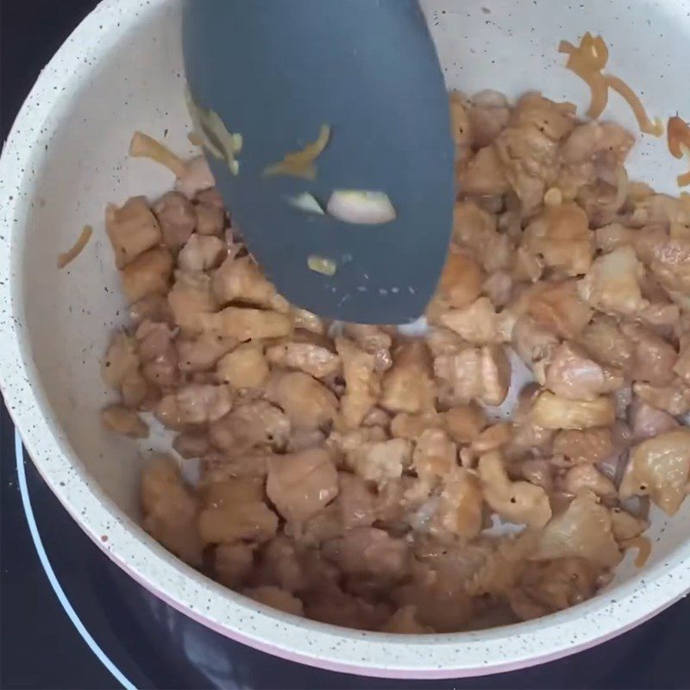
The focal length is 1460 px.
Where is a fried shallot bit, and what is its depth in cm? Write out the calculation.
Location: (602, 83)
Edge pixels: (566, 40), (654, 135)
Size in the image = sqrt((654 - 566)^2 + (135 - 40)^2) = 129 px
Actual size: about 3.6 cm
Depth = focal length * actual size / size in the image = 1460 * 3.6 / 129 = 40.7 cm
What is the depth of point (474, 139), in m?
0.421
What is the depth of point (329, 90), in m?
0.334
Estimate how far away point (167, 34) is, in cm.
37.7
